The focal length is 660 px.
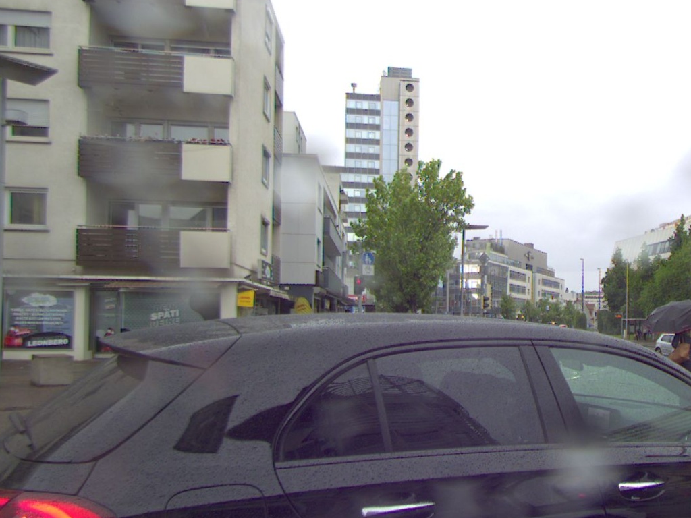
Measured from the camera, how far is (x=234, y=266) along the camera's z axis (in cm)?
2382

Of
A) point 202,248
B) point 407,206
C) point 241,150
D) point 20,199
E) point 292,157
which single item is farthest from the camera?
point 292,157

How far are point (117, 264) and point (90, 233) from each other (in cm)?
129

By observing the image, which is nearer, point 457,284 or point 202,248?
point 202,248

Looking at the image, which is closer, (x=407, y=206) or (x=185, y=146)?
(x=185, y=146)

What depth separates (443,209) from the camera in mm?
31783

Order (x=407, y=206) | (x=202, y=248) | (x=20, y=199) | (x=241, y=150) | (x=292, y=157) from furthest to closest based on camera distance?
1. (x=292, y=157)
2. (x=407, y=206)
3. (x=20, y=199)
4. (x=241, y=150)
5. (x=202, y=248)

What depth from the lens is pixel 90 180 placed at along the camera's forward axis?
80.4 ft

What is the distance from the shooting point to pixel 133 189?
82.5ft

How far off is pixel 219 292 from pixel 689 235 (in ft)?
207

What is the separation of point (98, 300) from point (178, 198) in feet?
14.0

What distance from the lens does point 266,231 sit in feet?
98.1

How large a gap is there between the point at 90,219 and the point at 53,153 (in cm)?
221

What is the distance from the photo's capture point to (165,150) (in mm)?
23337

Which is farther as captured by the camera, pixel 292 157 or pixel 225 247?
pixel 292 157

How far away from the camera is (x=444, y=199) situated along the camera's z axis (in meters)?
30.7

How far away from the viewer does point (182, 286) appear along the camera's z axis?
23.3 meters

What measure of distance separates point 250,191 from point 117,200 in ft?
14.7

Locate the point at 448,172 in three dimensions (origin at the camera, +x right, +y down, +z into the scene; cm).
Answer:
(511, -409, 3268)

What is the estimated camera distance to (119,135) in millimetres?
23436

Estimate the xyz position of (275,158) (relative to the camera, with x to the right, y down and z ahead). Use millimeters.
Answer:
(-3131, -4554, 33115)

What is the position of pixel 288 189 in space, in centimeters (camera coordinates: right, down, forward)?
(-258, -316, 3347)

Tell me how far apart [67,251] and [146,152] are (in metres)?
3.97
